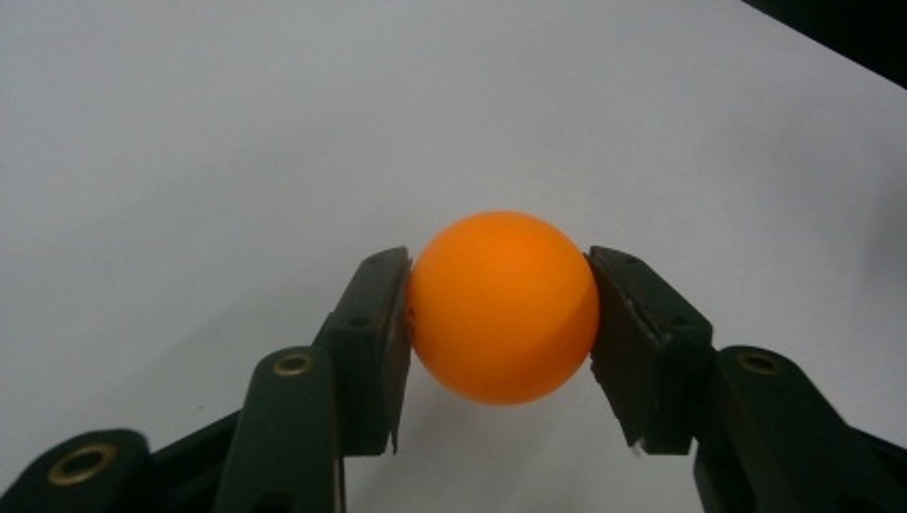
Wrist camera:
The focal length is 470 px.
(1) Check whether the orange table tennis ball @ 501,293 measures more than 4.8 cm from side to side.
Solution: No
